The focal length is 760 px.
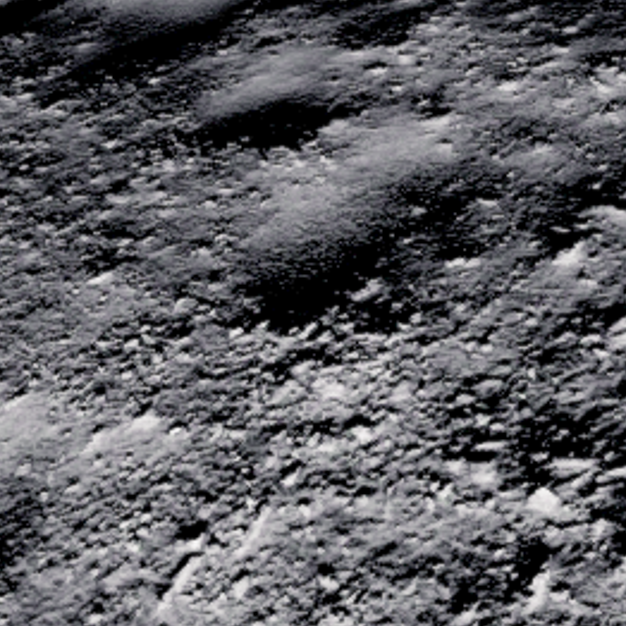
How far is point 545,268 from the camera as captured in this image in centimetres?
258

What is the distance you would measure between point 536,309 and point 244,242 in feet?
3.83

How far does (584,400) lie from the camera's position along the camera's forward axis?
2.26m

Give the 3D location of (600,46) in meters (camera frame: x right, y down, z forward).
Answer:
(1.35, -1.24, 3.30)

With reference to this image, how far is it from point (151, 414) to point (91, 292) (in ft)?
2.17

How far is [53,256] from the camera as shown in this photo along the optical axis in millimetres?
3251

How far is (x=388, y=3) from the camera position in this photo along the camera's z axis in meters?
3.94

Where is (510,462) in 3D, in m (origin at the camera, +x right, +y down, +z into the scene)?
(0.58, 0.41, 2.22)

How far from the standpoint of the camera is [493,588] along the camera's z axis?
2.05 m

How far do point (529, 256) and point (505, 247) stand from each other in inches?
3.8

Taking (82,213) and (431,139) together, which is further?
(82,213)

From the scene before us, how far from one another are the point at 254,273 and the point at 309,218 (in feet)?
1.06

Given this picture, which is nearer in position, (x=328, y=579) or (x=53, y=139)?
(x=328, y=579)

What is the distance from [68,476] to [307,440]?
769 millimetres

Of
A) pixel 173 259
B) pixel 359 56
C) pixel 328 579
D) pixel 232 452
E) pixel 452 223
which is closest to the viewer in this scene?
pixel 328 579

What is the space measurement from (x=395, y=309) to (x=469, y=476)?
0.65 m

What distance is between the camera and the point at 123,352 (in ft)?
9.30

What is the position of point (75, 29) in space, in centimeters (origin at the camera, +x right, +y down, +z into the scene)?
(-140, -171, 454)

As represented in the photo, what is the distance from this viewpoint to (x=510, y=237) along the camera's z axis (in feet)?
8.88

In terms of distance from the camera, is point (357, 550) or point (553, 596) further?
point (357, 550)

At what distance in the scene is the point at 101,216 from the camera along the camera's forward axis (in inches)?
132

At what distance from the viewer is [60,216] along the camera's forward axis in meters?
3.41

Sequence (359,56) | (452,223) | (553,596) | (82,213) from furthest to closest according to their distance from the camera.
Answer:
1. (359,56)
2. (82,213)
3. (452,223)
4. (553,596)
